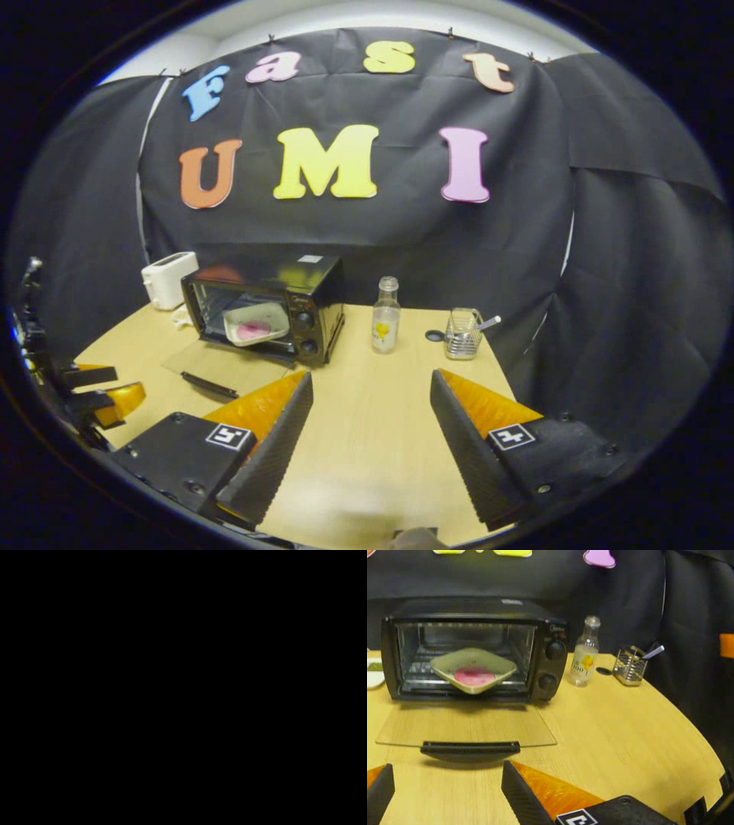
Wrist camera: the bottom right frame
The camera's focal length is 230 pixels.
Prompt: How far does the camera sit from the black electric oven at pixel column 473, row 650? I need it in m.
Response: 0.487 meters.

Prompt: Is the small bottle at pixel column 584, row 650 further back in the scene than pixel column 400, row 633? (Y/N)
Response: Y.

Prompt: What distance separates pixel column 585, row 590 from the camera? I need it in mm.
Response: 837 millimeters.

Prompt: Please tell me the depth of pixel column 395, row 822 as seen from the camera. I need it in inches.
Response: 7.2 inches.

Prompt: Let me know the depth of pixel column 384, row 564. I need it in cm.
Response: 48.1 centimeters.

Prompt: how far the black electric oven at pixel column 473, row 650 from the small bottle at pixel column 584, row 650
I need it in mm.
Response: 269 millimeters.

